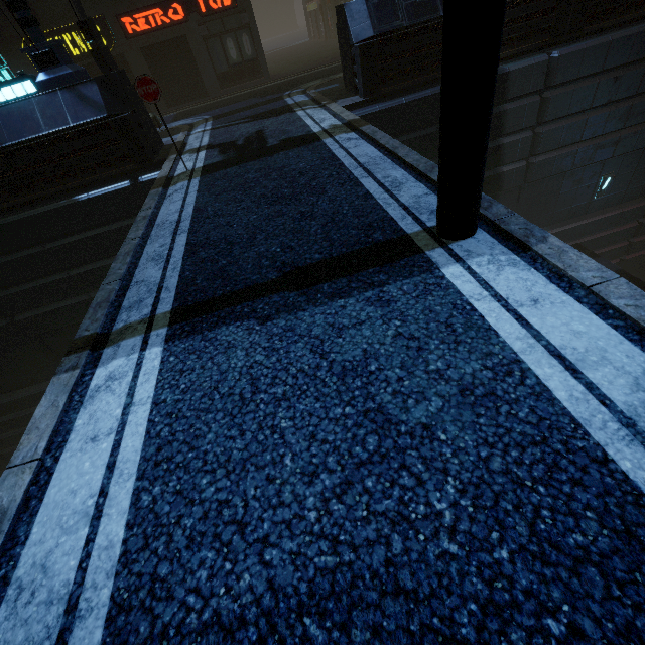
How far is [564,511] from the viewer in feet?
5.20

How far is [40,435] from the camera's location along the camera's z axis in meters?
2.62

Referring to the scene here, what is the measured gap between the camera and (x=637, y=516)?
1.51 meters

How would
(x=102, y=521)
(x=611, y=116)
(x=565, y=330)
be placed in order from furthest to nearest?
(x=611, y=116), (x=565, y=330), (x=102, y=521)

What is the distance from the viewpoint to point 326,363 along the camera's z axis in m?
2.57

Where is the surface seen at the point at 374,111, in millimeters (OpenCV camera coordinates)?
(1423, -5790, 8844)

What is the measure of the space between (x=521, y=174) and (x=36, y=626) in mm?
14170

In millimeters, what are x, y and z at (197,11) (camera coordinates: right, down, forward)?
(-5730, -14197, 14727)

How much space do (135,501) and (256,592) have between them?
1.01 m

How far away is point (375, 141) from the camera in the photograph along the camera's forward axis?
20.5 ft

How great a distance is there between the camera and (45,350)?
11.8 meters

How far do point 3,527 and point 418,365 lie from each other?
3002 mm

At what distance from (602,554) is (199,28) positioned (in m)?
21.5

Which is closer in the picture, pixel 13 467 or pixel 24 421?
pixel 13 467

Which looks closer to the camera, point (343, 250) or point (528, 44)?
point (343, 250)

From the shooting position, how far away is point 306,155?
647 centimetres

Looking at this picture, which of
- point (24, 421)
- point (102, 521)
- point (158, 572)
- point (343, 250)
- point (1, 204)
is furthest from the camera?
point (24, 421)

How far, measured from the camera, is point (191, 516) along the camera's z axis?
194cm

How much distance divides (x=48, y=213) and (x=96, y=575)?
33.7 ft

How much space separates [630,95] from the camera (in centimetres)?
1005

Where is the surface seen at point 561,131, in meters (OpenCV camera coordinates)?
(7.68, -6.13, 10.34)

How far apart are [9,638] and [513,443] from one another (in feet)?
9.59

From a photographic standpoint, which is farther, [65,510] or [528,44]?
[528,44]
